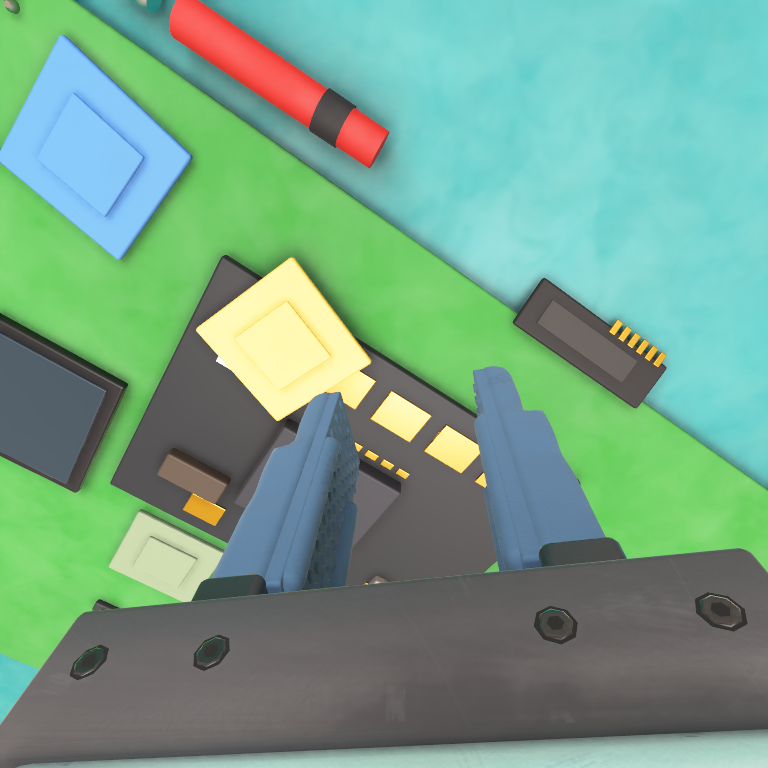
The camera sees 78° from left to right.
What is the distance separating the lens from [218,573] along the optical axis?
0.087 m

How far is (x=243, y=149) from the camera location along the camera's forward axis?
0.274m

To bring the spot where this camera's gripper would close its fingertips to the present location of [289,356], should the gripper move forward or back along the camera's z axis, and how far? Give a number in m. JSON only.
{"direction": "forward", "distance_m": 0.158}

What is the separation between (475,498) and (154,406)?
0.820 ft

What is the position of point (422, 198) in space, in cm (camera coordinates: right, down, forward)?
(2.3, -11.3, 28.7)

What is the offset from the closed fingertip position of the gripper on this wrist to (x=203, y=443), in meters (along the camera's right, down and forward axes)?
(-0.146, 0.034, 0.205)

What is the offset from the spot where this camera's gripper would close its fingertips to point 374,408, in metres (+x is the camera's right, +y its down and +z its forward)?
(-0.016, 0.006, 0.182)

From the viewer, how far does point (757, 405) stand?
1.092 feet

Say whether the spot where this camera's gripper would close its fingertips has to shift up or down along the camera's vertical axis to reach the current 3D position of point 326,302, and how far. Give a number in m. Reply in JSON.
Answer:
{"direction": "up", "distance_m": 0.062}

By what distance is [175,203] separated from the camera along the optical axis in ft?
0.949

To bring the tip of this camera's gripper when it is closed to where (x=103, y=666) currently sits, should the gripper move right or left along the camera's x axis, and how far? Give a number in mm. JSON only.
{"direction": "left", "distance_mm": 47}

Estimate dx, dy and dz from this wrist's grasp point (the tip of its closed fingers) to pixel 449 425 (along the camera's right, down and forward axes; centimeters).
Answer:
(3.7, 1.9, 18.4)

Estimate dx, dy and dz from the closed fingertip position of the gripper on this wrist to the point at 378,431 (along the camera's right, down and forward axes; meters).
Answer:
(-0.013, 0.023, 0.190)

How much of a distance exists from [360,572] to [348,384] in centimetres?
18.2

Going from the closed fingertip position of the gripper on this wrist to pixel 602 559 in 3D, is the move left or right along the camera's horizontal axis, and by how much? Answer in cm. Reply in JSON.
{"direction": "right", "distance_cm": 2.4}

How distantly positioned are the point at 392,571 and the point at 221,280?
27.3 cm

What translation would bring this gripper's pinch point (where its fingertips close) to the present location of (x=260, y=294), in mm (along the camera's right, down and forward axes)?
(-87, -67, 143)

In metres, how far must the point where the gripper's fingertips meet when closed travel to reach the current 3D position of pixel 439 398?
0.178

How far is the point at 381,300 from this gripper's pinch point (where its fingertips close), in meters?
0.169

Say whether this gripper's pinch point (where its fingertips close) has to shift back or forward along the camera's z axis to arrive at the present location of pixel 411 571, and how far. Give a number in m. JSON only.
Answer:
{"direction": "forward", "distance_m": 0.250}
